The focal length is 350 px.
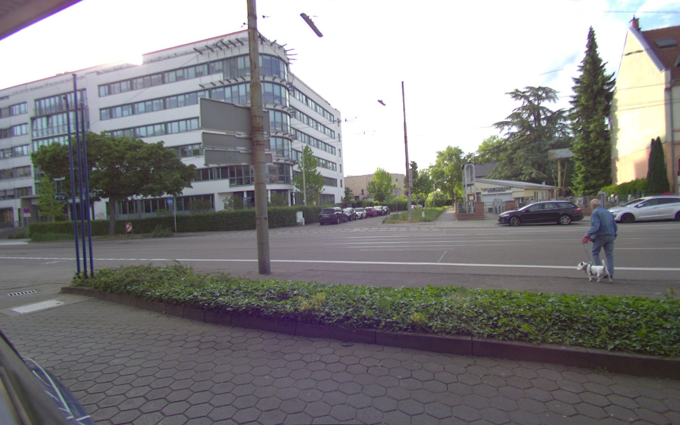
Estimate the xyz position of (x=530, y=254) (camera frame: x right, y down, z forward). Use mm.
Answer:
(6021, 1280, 10858)

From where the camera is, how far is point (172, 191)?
30203 mm

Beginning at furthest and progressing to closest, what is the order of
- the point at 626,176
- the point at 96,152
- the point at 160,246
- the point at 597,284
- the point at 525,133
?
the point at 525,133
the point at 626,176
the point at 96,152
the point at 160,246
the point at 597,284

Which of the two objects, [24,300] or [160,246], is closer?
[24,300]

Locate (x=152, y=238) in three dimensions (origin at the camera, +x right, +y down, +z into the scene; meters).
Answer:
(-15.88, 2.31, 30.70)

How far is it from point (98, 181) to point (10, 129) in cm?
3859

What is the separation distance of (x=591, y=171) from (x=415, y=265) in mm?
39066

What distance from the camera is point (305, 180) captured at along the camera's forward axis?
41025 mm

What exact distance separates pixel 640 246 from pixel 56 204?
175 ft

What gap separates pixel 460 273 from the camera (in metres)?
8.22

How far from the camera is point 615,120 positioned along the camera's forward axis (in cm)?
3600

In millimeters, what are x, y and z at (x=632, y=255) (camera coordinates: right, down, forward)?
(8162, 1165, 9687)

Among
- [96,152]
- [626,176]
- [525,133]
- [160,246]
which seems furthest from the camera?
[525,133]

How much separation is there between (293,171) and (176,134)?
15.9 m

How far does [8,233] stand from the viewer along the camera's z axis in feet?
154

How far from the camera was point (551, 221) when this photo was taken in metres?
22.4

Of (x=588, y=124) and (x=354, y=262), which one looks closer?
(x=354, y=262)

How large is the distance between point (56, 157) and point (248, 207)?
55.8 feet

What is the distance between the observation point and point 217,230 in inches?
1307

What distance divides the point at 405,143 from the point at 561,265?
22.5 metres

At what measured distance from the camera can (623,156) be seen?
113 ft

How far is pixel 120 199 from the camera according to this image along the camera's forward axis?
106 feet

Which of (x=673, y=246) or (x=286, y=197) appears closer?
(x=673, y=246)
